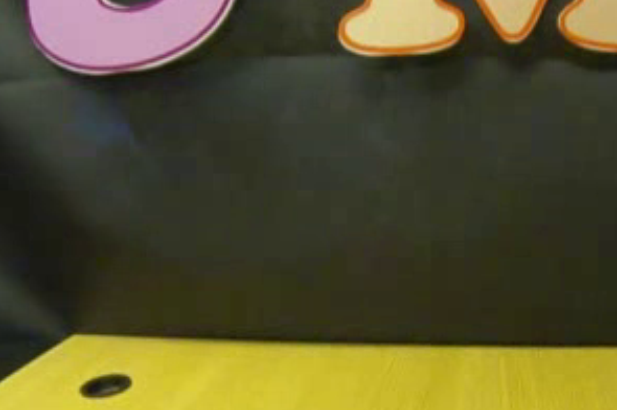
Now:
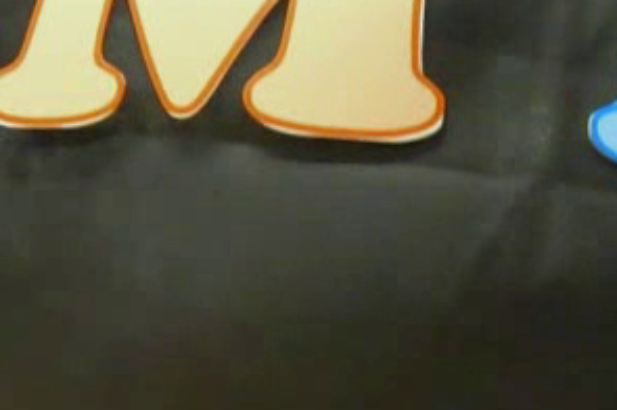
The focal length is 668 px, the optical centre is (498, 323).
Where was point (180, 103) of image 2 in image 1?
[511, 31]
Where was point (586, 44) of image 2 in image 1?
out of view
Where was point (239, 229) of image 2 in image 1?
[568, 126]
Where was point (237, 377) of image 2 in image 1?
[573, 236]
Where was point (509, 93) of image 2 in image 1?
out of view
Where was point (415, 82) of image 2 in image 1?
out of view
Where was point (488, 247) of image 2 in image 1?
out of view
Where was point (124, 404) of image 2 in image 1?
[481, 265]
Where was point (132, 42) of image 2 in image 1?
out of view
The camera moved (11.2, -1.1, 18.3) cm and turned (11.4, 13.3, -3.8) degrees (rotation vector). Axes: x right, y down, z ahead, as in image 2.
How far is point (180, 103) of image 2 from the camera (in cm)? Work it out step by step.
Same point in image 1: (511, 31)
Lens distortion: too large to triangulate
Depth by eye ≈ 40.8 cm
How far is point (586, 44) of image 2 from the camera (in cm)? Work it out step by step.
Same point in image 1: out of view, so can't triangulate
Depth by eye ≈ 47.6 cm
